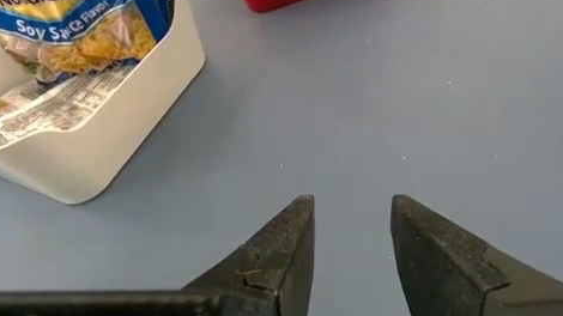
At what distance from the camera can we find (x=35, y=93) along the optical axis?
1.095 feet

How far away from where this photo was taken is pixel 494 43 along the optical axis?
12.26 inches

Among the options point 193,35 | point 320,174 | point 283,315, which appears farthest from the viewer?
point 193,35

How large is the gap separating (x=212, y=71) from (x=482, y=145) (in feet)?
0.787

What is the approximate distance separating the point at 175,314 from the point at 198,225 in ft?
0.795

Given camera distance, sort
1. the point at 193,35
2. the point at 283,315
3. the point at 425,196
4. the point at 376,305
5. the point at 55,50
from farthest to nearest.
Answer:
the point at 193,35 > the point at 55,50 > the point at 425,196 > the point at 376,305 > the point at 283,315

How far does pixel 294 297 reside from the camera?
0.072m

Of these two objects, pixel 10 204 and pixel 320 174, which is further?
pixel 10 204

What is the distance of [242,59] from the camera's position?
0.364 metres

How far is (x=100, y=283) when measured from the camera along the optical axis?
0.867 ft

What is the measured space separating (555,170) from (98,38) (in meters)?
0.338

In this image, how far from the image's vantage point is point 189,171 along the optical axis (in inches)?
11.86

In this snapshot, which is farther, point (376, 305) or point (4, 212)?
point (4, 212)

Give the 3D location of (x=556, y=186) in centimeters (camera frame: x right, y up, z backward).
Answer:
(17.6, -1.8, -23.2)

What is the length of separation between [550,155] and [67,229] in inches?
13.44

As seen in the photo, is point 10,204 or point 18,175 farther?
point 10,204

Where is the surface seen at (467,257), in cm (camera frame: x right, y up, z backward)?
(3.3, -1.8, -6.7)

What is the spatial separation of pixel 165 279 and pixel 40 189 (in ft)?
0.374

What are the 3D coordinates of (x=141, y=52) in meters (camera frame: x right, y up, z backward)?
(-0.108, 0.083, -0.311)

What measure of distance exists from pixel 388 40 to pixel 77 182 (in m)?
0.275

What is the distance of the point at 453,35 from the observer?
327 millimetres

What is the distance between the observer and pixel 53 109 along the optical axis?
31.5 cm

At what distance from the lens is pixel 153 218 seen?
0.284 m
